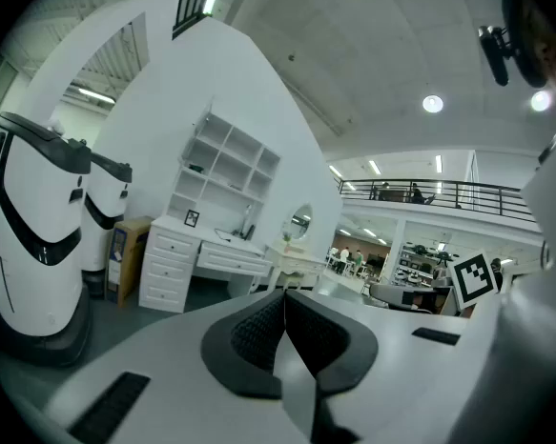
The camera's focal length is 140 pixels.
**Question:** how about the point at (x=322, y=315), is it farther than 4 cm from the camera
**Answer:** yes

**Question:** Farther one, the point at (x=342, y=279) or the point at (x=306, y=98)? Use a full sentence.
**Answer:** Out of the point at (x=342, y=279) and the point at (x=306, y=98), the one further from the camera is the point at (x=342, y=279).

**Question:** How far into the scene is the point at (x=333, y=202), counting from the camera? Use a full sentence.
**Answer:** The estimated depth of the point at (x=333, y=202) from the camera is 269 cm.

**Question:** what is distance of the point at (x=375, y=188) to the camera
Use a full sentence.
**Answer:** The camera is separated from the point at (x=375, y=188) by 420 cm.

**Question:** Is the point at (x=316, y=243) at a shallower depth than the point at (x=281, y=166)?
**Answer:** no

